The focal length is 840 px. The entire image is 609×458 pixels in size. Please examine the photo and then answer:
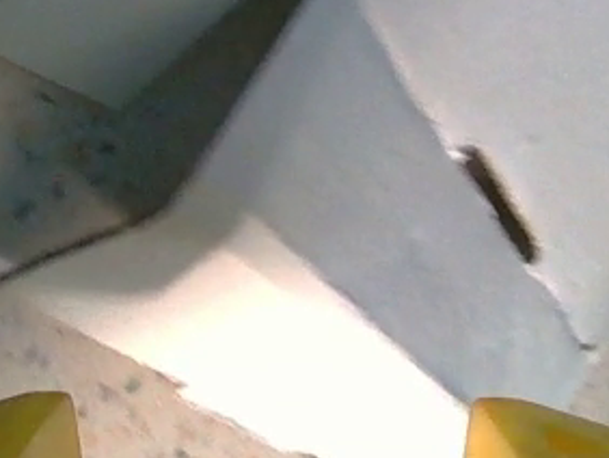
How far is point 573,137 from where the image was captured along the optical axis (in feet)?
0.490

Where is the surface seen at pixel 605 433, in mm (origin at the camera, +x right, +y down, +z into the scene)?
(28, 19, 84)

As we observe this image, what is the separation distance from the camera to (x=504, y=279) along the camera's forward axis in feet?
0.501

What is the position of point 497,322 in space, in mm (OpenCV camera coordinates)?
(35, 17, 157)

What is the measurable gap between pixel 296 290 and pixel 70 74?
4.3cm

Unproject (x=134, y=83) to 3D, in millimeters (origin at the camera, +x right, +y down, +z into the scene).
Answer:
(-21, -18, 103)

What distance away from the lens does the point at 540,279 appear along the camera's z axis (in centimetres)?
16.4

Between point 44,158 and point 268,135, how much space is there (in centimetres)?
2.7

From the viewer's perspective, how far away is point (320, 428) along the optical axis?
15.6 centimetres

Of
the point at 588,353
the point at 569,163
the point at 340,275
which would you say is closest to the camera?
the point at 340,275

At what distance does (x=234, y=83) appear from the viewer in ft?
0.322

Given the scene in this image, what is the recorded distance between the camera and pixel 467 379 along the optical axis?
0.518ft

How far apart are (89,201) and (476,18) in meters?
0.061

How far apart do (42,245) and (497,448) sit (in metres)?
0.059

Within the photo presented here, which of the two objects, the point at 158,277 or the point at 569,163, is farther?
the point at 569,163

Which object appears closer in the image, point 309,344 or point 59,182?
point 59,182

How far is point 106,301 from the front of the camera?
0.111m

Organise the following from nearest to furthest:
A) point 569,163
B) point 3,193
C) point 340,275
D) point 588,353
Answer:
point 3,193, point 340,275, point 569,163, point 588,353

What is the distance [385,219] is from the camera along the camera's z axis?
0.401ft

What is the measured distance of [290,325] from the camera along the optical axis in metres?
0.125

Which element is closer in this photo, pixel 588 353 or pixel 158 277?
pixel 158 277

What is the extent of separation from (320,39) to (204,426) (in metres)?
0.071
